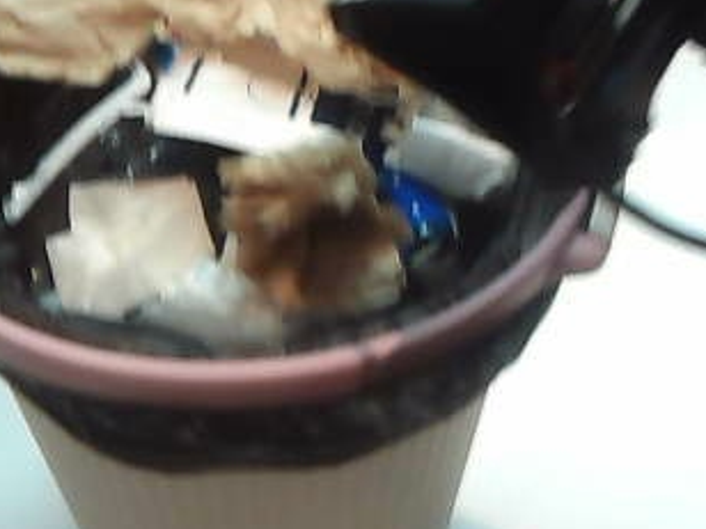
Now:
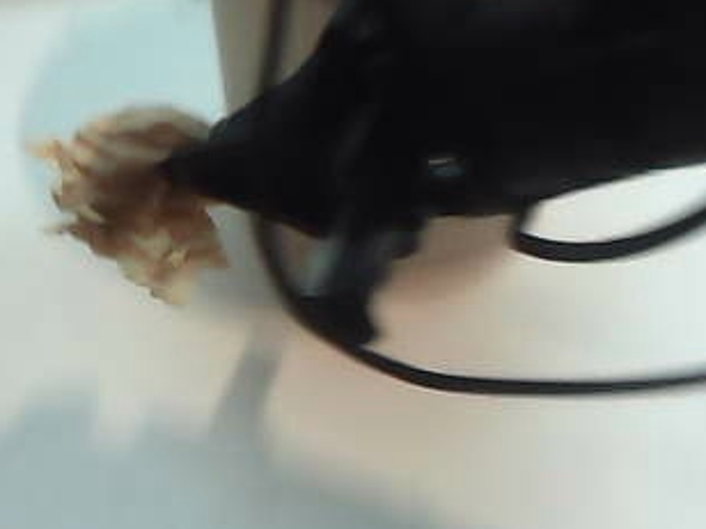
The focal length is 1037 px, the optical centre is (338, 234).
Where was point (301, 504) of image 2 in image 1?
out of view
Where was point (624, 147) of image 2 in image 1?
moved
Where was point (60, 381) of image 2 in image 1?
out of view
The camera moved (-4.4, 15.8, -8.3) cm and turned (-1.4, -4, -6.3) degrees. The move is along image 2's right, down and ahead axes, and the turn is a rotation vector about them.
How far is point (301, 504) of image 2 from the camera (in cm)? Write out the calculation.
Match in image 1: out of view, so can't triangulate
Depth ≈ 48.5 cm
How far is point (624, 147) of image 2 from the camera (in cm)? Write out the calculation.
Match in image 1: it moved, so can't triangulate
Depth ≈ 26.1 cm
